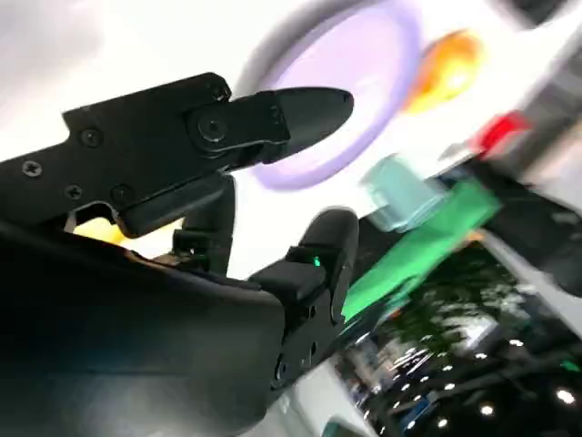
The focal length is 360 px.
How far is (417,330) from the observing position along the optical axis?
387.3 centimetres

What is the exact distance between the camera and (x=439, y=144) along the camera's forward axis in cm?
63.3

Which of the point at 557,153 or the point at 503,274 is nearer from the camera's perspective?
the point at 557,153

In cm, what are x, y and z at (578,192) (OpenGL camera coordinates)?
(158.5, 16.2, -194.5)

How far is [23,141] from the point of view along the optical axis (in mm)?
191

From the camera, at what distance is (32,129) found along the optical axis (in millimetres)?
189

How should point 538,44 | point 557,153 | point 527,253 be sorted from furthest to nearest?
point 557,153
point 527,253
point 538,44

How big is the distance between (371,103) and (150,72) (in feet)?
0.76

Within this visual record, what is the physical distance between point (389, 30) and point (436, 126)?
30.0 cm

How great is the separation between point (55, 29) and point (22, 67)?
0.96 inches

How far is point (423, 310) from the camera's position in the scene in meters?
3.87

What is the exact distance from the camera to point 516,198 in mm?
1343

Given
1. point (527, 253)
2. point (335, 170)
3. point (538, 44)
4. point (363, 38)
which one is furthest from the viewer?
point (527, 253)

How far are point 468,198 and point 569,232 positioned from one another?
47.7 cm

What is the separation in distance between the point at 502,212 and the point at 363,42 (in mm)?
1289

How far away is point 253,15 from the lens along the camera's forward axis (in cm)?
21.5

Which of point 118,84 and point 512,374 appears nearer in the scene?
point 118,84

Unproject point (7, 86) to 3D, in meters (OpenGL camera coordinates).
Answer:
(-0.134, 0.064, -0.167)

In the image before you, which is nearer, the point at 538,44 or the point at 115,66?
the point at 115,66

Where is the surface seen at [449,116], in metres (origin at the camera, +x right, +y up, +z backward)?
(0.248, 0.166, -0.556)

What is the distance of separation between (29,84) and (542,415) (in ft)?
17.91

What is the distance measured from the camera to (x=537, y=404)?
412.7cm

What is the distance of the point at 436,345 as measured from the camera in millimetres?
3906
